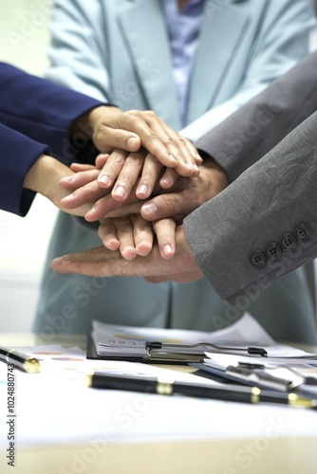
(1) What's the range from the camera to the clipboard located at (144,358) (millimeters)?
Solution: approx. 1109 mm
